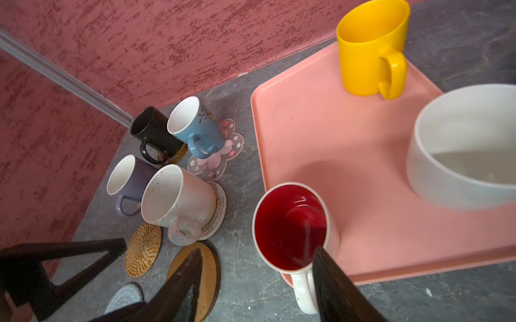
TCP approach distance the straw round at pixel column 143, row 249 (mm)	202
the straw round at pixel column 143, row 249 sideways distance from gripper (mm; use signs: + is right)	-233
